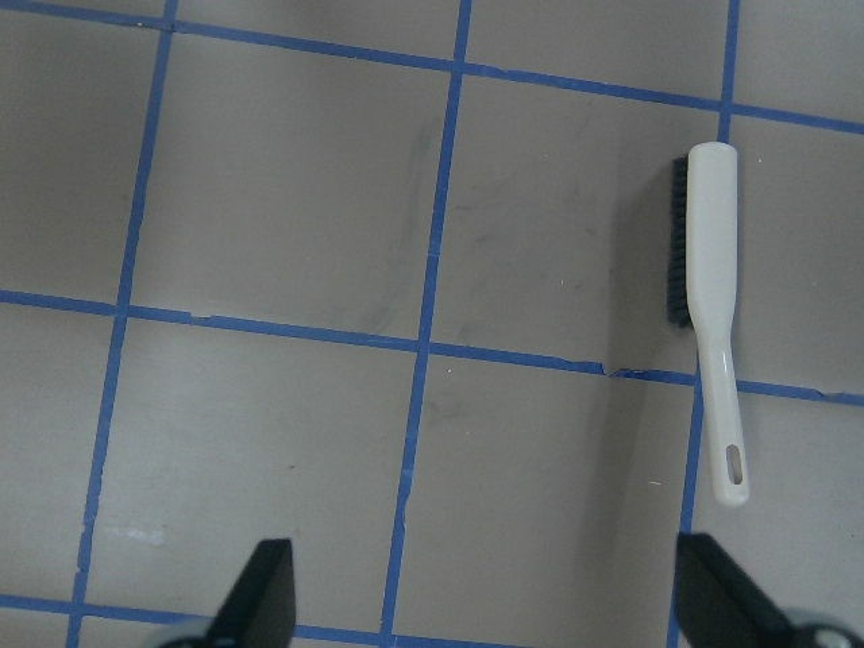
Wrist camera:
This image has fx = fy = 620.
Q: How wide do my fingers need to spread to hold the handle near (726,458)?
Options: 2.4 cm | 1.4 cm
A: 2.4 cm
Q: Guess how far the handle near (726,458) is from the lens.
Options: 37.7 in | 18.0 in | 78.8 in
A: 18.0 in
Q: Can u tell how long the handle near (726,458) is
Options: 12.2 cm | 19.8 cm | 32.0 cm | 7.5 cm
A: 12.2 cm
